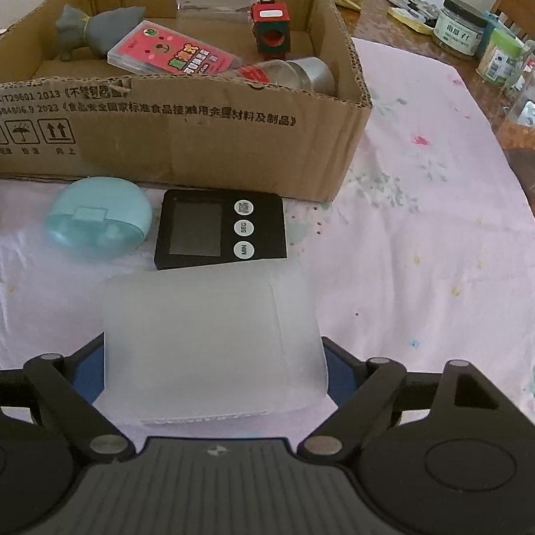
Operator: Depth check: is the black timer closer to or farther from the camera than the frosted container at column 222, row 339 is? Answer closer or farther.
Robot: farther
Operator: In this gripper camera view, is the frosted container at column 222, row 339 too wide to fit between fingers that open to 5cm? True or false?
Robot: true
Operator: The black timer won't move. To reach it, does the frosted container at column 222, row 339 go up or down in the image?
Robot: up
